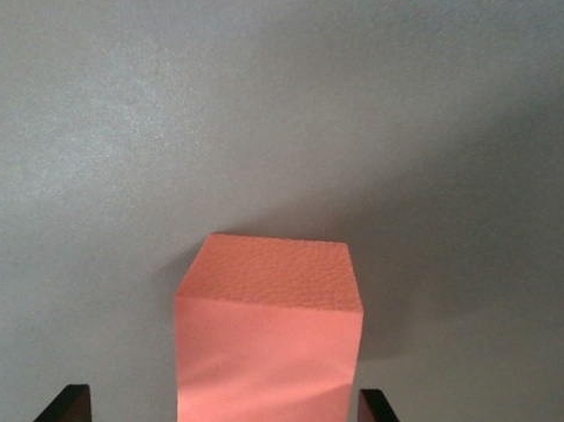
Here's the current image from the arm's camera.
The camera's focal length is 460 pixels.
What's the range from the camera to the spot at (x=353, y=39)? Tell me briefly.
About 17.6 cm.
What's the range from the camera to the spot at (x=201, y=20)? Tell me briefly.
About 17.5 cm.
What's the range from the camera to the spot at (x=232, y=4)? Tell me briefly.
About 17.3 cm.
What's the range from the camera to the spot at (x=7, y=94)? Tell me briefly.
About 18.3 cm.
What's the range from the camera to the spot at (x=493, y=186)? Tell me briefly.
About 19.0 cm.
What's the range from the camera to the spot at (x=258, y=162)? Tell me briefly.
About 18.9 cm.
